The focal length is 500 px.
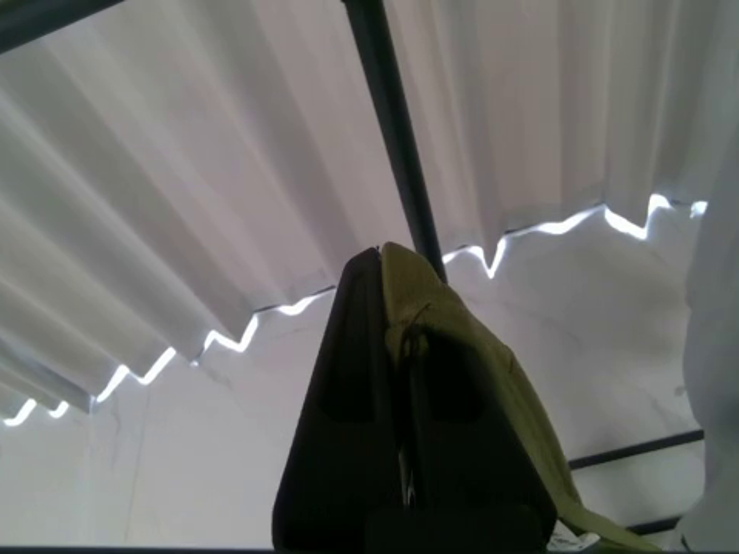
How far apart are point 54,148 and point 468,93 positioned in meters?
0.888

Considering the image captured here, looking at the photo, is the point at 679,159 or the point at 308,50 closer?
the point at 308,50

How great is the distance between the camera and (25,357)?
136.9 cm

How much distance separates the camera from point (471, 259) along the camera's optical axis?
1.527 meters

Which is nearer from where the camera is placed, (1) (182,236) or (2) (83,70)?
(2) (83,70)

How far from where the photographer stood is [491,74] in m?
1.106

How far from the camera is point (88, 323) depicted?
1.373 metres

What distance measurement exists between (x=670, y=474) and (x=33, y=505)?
164.5 cm

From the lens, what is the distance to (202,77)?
0.963m

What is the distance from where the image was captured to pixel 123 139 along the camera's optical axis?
1072mm

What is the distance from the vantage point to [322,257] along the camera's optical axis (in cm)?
139.2

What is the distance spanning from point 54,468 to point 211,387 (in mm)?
540

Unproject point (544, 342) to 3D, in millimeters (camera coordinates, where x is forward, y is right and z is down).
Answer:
(1289, 439, 166)

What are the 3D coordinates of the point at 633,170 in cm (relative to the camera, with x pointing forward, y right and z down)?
(132.3, 67.8, -27.6)

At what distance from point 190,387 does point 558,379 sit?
41.41 inches

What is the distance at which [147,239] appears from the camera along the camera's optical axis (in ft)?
3.982

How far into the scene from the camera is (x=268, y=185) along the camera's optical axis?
120.3 centimetres

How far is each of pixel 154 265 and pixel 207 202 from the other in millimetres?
234

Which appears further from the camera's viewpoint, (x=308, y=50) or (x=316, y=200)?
(x=316, y=200)

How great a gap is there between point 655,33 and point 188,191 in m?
1.092

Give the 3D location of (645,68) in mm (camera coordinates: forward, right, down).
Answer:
(1125, 603, -458)
